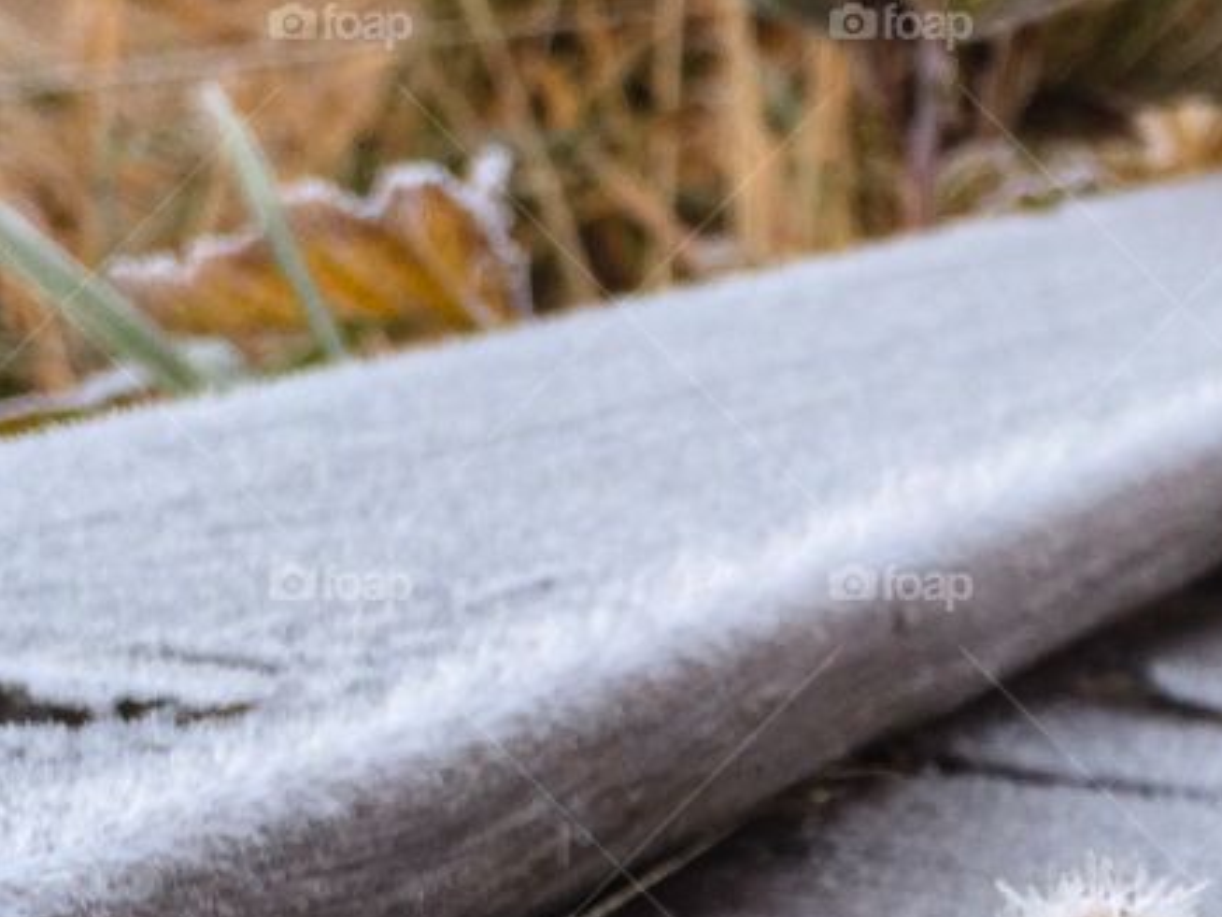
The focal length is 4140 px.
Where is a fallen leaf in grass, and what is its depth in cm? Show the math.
Location: (354, 262)
Opposite edges: (124, 290), (514, 242)
Apparent size = √((514 − 124)² + (290 − 242)²) = 393 px
Physical size ≈ 5.7 cm
Distance from the camera = focal length × physical size / apparent size = 4140 × 5.7 / 393 = 60.0 cm
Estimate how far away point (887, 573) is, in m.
0.452
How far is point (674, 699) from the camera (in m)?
0.424
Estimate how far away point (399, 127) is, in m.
0.909
